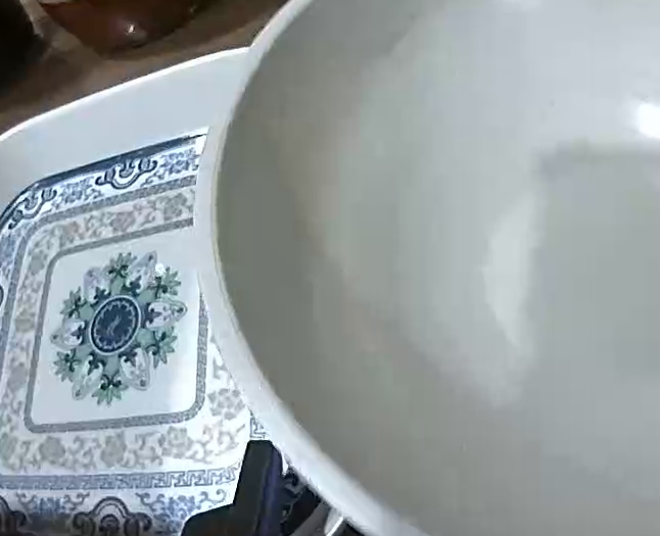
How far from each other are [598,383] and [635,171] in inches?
2.06

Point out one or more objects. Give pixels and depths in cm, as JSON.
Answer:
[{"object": "bowl", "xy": [604, 256], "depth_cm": 13.0}]

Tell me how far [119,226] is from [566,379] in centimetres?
13.0

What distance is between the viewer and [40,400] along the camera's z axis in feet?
0.52

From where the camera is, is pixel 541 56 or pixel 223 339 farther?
pixel 541 56

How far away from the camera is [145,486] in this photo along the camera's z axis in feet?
0.45

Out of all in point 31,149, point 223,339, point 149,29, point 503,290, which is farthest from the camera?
point 149,29

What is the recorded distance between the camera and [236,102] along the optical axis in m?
0.11

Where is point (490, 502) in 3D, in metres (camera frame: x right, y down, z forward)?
(0.024, 0.035, 0.087)

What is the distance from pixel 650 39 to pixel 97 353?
0.527 feet

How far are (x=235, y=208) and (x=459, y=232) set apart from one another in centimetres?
5.3

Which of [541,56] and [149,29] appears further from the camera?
[149,29]

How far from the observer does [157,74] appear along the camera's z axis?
0.18 meters

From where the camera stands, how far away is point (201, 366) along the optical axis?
149 millimetres

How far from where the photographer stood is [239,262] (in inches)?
3.82

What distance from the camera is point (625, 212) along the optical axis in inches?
5.21

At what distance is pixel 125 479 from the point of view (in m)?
0.14

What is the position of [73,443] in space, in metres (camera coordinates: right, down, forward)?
(-0.066, 0.045, 0.149)
